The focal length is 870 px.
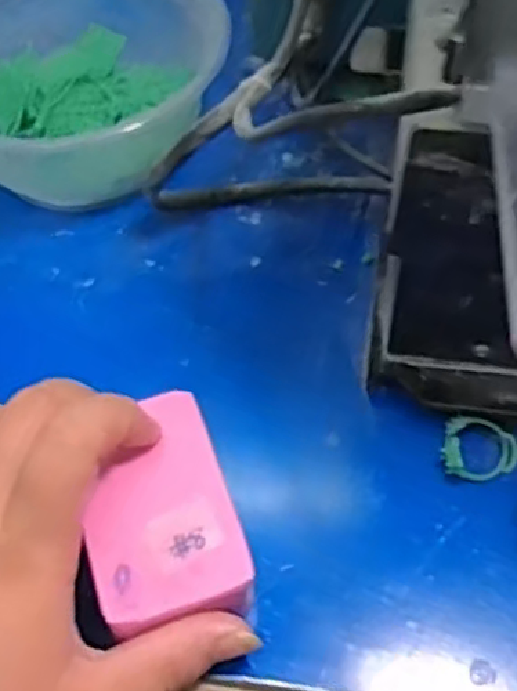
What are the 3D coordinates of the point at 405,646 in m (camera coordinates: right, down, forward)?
(0.045, 0.092, 0.275)

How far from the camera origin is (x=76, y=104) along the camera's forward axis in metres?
0.386

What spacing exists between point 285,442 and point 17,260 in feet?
0.476

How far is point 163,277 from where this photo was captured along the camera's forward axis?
0.360 m

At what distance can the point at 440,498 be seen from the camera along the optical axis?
0.301m

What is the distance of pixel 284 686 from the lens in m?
0.269

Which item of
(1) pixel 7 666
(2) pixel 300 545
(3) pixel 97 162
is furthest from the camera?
(3) pixel 97 162

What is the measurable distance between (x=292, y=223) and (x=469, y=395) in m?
0.117

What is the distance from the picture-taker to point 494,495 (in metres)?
0.300

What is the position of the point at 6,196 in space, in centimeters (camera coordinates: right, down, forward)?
(-11.1, -6.5, 37.8)

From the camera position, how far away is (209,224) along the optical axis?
376 millimetres

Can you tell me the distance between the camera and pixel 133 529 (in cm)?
26.8

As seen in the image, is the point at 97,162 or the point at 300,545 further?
the point at 97,162

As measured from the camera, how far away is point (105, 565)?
0.859ft

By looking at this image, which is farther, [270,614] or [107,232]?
[107,232]

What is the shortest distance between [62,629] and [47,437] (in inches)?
2.09

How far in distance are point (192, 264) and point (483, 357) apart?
126 millimetres

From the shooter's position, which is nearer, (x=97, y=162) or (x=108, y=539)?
(x=108, y=539)

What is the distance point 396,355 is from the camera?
0.316 metres

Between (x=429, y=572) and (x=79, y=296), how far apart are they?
0.571 ft

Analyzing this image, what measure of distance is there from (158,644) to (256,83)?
0.646 feet

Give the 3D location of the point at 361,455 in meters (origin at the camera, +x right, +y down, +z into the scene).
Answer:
(0.036, 0.039, 0.312)

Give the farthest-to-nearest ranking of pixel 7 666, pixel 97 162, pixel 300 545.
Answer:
pixel 97 162 → pixel 300 545 → pixel 7 666
